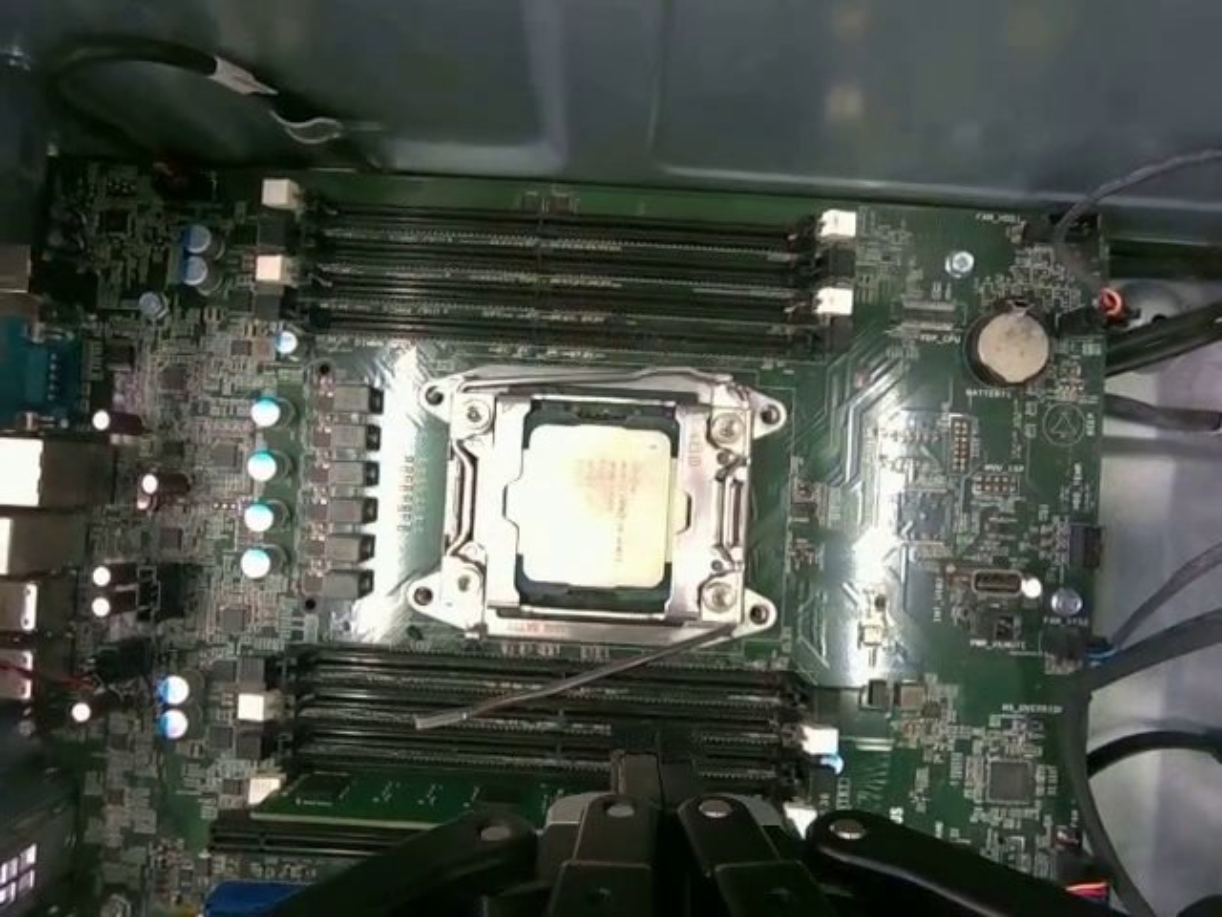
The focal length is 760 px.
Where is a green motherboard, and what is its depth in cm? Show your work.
Pixel: (923, 339)
Endpoints: (91, 537), (1097, 511)
Span in the image = sqrt((1097 - 91)**2 + (537 - 511)**2) = 1006 px
True span ~ 29.1 cm
Distance = focal length * true span / span in the image = 760 * 29.1 / 1006 = 22.0 cm
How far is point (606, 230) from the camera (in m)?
0.214
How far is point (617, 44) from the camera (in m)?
0.151
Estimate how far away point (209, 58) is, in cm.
16.7
